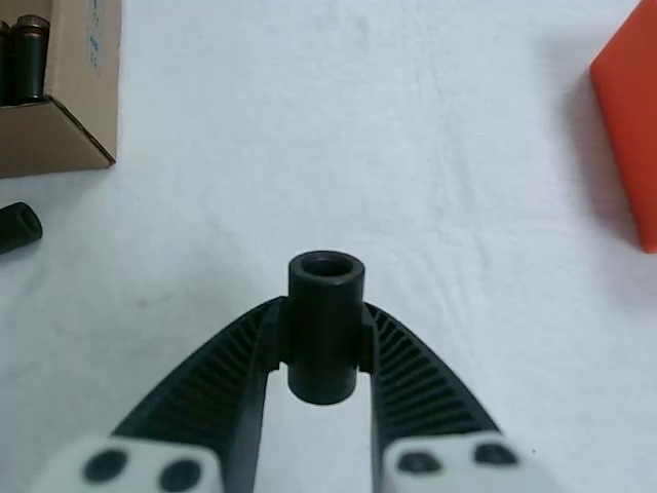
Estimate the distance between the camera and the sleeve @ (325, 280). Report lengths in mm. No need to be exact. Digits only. 119
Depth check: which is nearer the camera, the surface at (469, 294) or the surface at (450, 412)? surface at (450, 412)
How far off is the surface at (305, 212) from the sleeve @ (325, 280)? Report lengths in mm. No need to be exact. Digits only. 94
